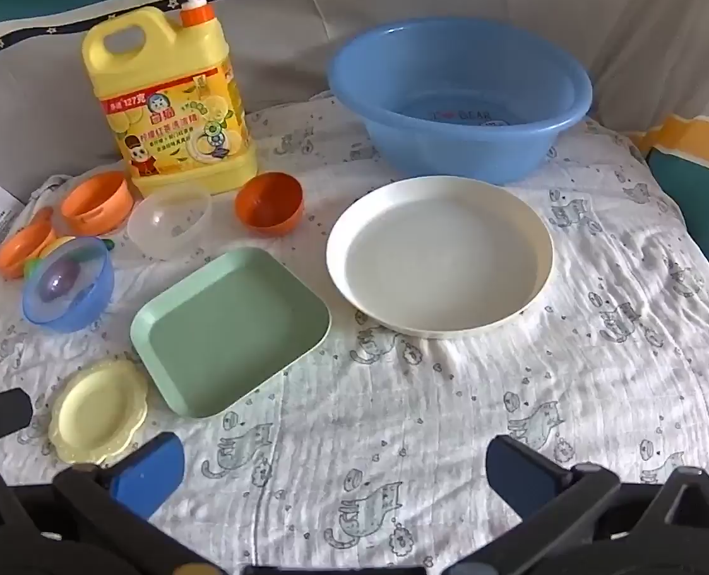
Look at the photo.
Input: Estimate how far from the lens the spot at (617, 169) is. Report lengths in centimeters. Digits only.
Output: 45.7
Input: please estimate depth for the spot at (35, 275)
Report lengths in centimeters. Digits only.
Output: 39.5
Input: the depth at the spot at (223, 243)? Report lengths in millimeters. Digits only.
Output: 446
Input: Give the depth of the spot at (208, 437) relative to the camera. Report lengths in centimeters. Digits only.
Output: 30.3
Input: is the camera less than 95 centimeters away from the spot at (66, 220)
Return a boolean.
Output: True
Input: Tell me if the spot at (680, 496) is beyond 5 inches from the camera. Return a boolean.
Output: False
